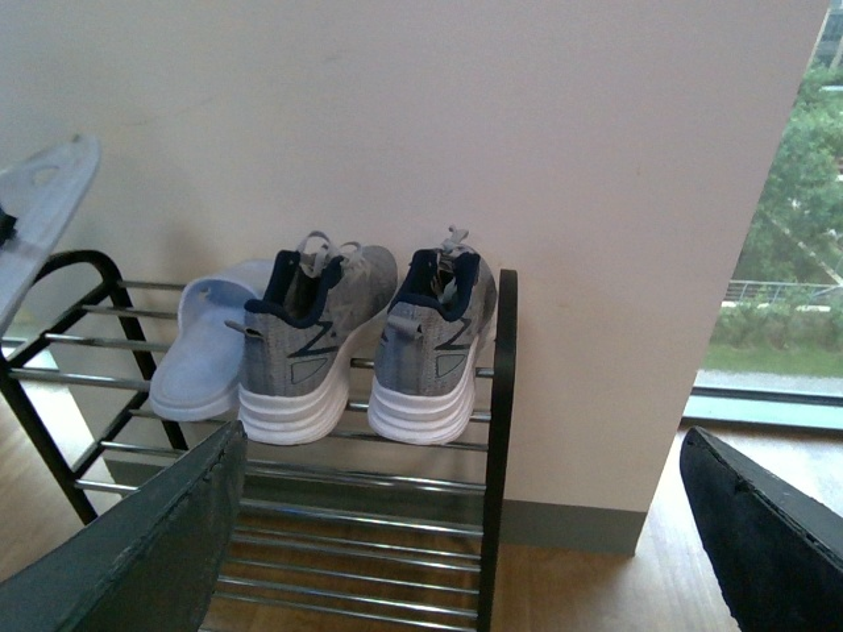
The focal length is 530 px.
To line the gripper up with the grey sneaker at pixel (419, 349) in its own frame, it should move 11 mm left and 154 mm down.
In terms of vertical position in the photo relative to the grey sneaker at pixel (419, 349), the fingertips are further down.
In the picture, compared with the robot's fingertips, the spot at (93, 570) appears lower.
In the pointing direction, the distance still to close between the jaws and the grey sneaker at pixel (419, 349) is 269 mm.
